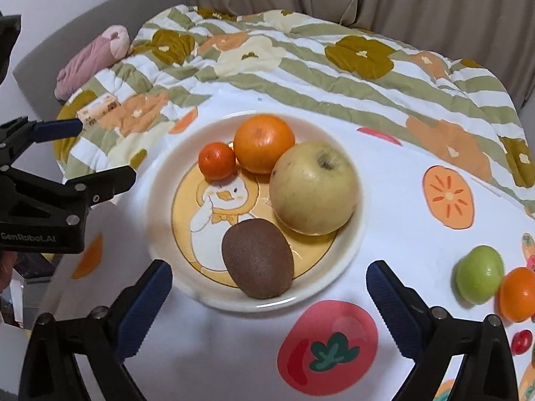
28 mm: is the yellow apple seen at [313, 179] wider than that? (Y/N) Y
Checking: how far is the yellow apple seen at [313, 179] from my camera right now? The distance between the lens and the yellow apple seen at [313, 179] is 153 mm.
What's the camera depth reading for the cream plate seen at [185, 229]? The camera is separated from the cream plate seen at [185, 229] by 206 mm.
